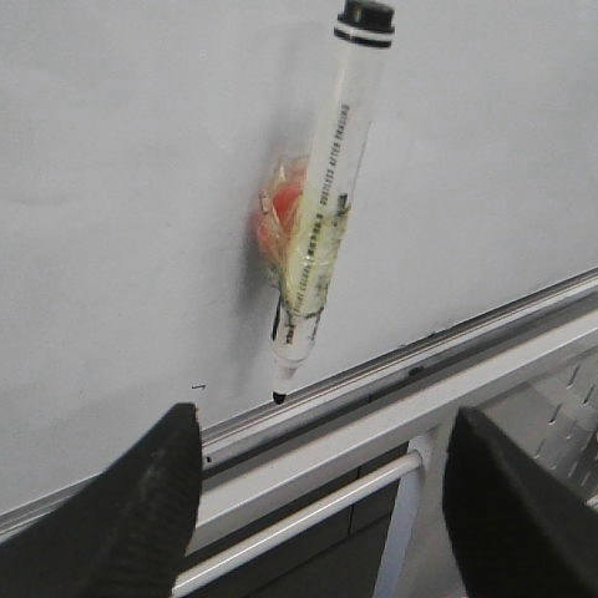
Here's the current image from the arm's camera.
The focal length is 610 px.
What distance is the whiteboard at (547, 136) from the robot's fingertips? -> 18.8 cm
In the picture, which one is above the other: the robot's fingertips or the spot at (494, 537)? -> the robot's fingertips
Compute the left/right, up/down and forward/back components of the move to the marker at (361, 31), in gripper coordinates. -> right by 1.0 cm, then up by 7.4 cm, then forward by 6.6 cm
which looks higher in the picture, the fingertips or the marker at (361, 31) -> the marker at (361, 31)
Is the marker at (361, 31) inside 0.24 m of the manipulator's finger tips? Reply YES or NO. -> YES
